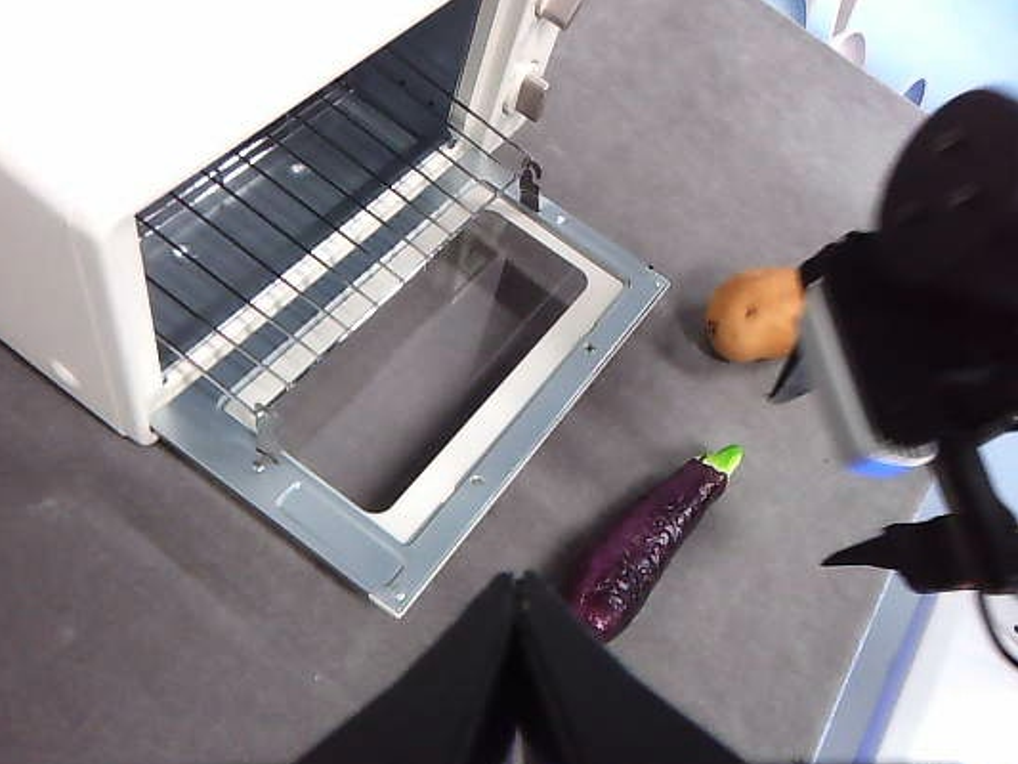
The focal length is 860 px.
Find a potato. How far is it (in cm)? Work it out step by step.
Pixel: (753, 312)
Endpoints: (752, 270), (758, 361)
Span in the image = sqrt((758 - 752)^2 + (361 - 270)^2) = 91 px
Physical span: about 6.2 cm
Depth = focal length * physical span / span in the image = 860 * 6.2 / 91 = 58.6 cm
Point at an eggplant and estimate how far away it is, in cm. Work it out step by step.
Pixel: (648, 543)
Endpoints: (626, 512), (677, 549)
Span in the image = sqrt((677 - 626)^2 + (549 - 512)^2) = 63 px
Physical span: about 3.6 cm
Depth = focal length * physical span / span in the image = 860 * 3.6 / 63 = 49.1 cm
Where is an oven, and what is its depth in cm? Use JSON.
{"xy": [83, 140], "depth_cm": 31.1}
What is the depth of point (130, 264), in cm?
32.8
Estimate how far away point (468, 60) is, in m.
0.52
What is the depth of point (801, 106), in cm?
77.3
